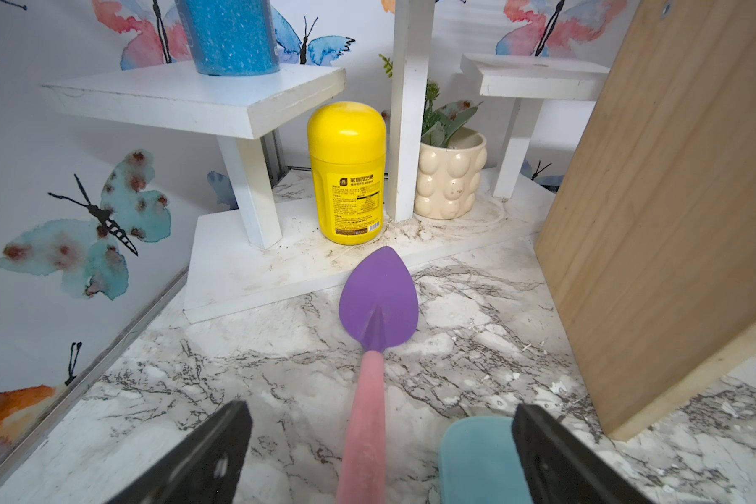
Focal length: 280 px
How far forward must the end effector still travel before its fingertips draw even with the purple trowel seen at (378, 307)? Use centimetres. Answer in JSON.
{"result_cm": 14.1}
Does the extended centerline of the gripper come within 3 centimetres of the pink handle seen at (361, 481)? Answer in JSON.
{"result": false}
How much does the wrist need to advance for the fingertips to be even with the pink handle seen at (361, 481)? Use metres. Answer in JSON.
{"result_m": 0.016}
